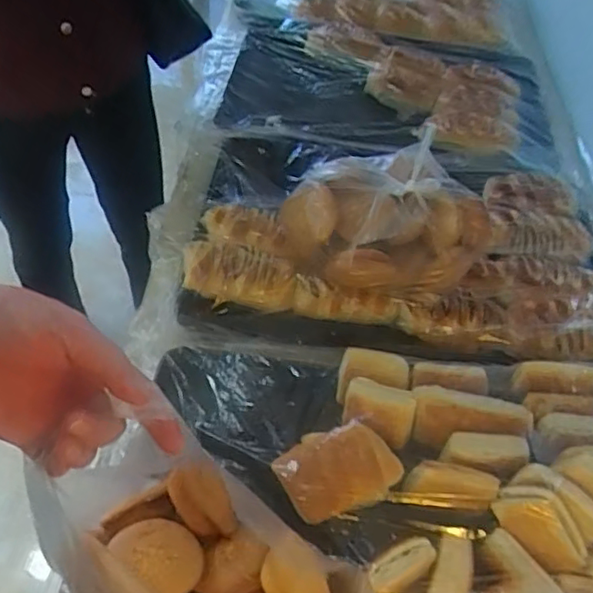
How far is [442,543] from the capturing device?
0.591 metres

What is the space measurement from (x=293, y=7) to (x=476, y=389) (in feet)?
3.286

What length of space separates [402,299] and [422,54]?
63.9cm

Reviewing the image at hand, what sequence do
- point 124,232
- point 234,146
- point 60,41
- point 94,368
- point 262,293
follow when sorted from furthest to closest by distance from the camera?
point 124,232, point 234,146, point 60,41, point 262,293, point 94,368

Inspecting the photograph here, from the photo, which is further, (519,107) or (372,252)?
(519,107)

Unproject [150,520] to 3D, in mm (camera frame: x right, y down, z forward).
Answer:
(-129, 197, 538)

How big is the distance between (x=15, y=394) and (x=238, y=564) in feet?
0.892

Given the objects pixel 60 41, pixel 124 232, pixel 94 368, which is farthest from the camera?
pixel 124 232

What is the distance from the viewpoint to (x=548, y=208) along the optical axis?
0.939 meters

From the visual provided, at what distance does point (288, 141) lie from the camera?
1032mm

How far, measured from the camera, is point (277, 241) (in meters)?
0.835

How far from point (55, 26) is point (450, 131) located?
631mm

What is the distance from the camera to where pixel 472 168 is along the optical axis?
0.979 meters

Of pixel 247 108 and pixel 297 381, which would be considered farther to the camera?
pixel 247 108

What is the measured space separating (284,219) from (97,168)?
0.519 metres

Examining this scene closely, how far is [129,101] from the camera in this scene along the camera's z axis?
103.2 centimetres

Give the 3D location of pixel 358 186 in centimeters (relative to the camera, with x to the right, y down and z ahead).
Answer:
(7.7, -13.7, 75.9)

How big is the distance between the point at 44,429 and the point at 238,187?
62.6 cm

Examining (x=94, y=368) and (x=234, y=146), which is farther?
(x=234, y=146)

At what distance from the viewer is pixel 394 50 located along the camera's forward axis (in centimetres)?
120.0

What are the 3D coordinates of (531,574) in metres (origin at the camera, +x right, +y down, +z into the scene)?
(0.220, 0.260, 0.571)

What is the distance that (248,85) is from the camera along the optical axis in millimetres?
1189

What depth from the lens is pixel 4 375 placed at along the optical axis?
33.5cm
